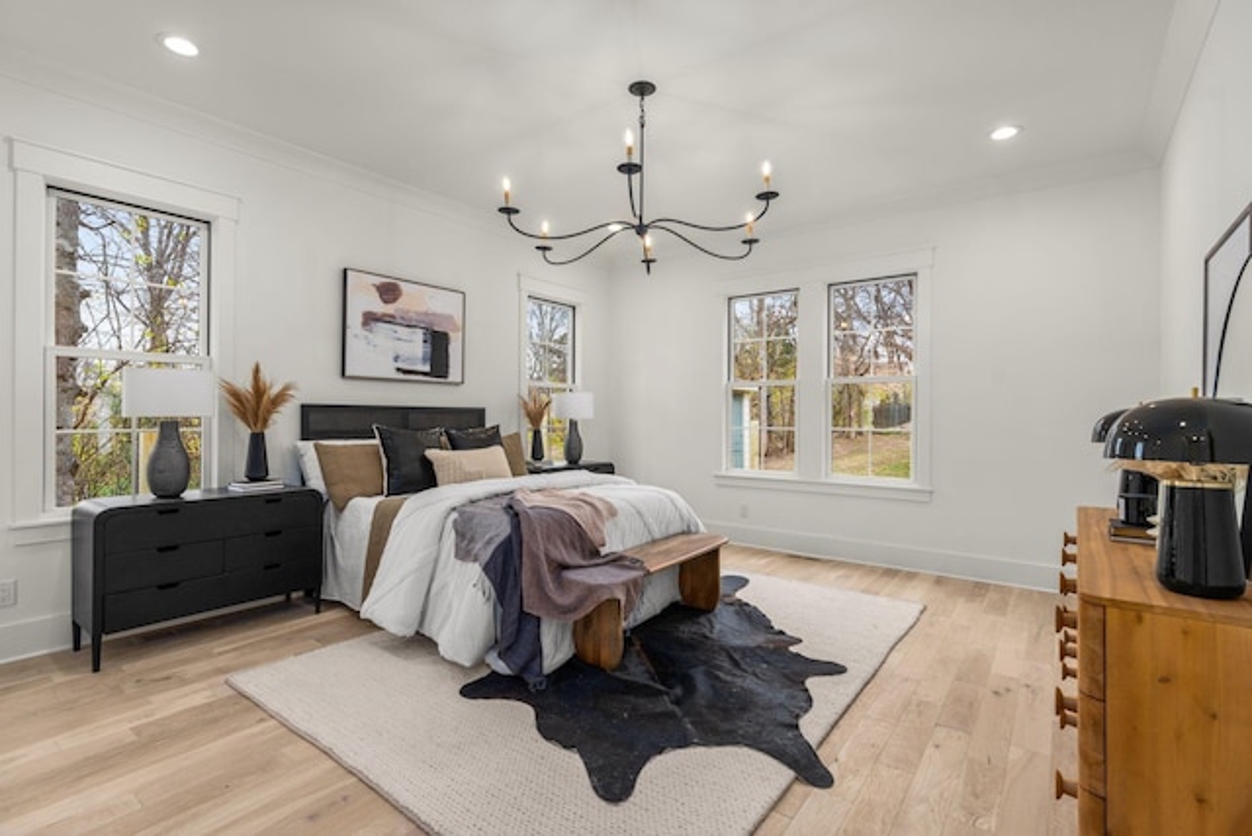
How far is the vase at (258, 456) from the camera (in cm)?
339.5
